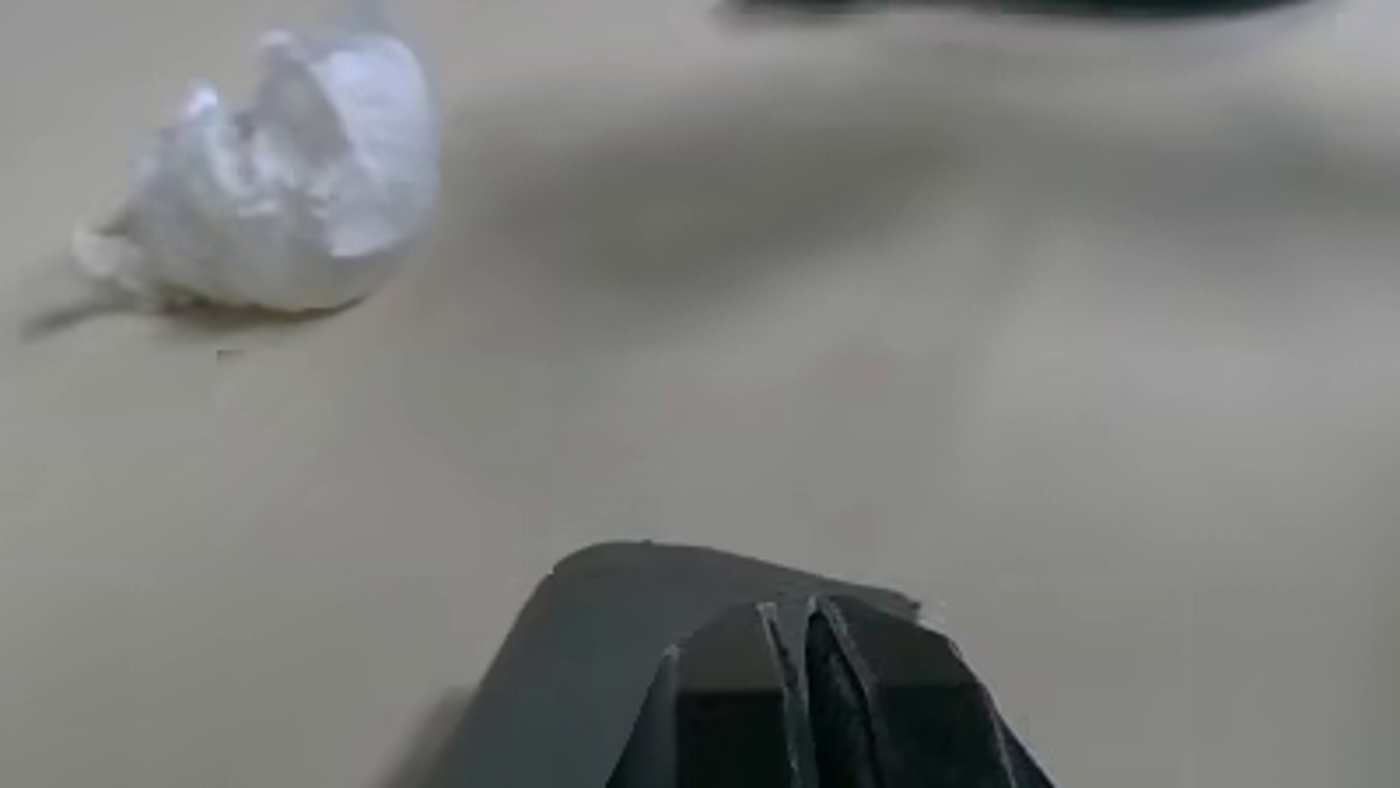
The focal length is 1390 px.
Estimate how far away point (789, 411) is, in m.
0.249
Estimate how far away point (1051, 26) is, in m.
0.375
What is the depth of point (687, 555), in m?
0.215
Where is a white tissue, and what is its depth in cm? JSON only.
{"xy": [288, 201], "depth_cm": 26.4}
